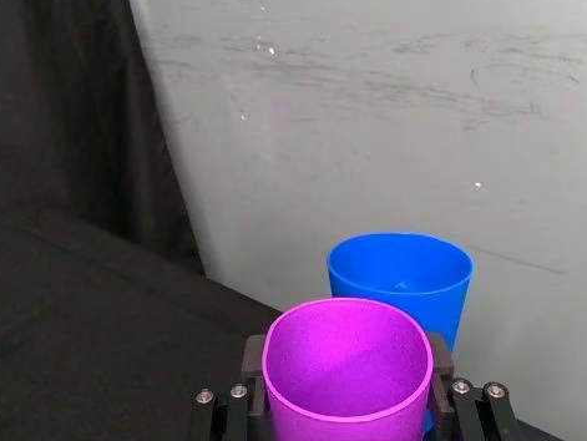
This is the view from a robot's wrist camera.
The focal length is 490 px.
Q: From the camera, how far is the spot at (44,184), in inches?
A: approx. 31.5 in
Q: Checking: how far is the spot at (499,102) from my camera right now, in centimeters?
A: approx. 51.5 cm
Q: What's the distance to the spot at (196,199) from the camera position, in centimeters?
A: approx. 101.0 cm
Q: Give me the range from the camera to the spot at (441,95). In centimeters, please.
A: approx. 55.6 cm
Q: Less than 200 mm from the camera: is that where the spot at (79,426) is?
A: no
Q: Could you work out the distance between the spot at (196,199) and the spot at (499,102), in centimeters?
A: approx. 65.5 cm
